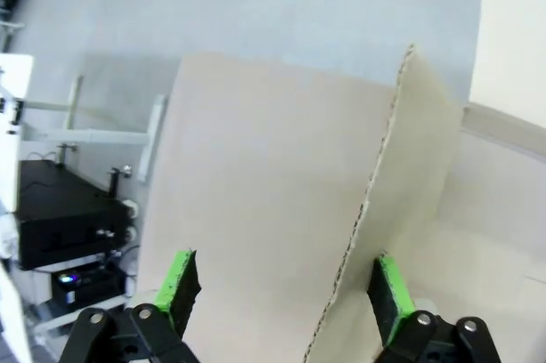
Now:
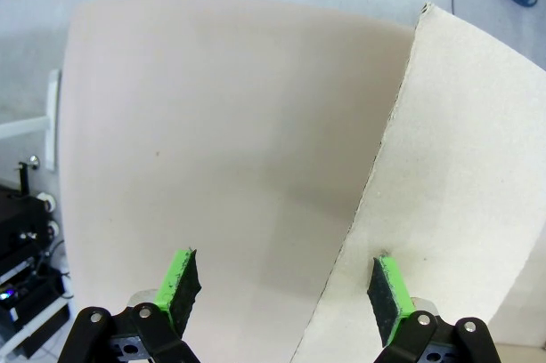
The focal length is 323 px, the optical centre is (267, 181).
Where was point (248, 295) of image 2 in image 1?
[272, 294]
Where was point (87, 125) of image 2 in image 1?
[182, 143]
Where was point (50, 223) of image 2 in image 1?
[129, 228]
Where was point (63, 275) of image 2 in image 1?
[128, 276]
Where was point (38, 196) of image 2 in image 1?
[124, 201]
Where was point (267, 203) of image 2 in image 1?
[298, 222]
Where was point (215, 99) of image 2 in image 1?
[275, 139]
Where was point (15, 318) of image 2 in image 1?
[71, 301]
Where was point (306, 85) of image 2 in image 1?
[338, 138]
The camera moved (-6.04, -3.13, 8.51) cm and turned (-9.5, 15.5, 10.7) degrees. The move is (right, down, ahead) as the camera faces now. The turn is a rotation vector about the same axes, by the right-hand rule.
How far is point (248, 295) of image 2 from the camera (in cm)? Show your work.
In image 1: (272, 294)
Lens distortion: small
Corrected for the turn = (272, 294) rotated by (9.5, -15.5, -10.7) degrees = (201, 244)
Parallax in y = 244 − 295 = -51 px
Pixels from centre = 244 − 181 = 63 px
Depth = (focal length × move down − pixels from centre × move ahead) ÷ parallax = (323 × (-3.13) − 63 × 8.51) ÷ (-51) = (-1010.99 − 536.13) ÷ (-51) = -1547.12 ÷ (-51) = 30.3 cm
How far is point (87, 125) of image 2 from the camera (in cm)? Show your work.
In image 1: (182, 143)
Lens distortion: too large to triangulate
Depth by eye ≈ 29.0 cm
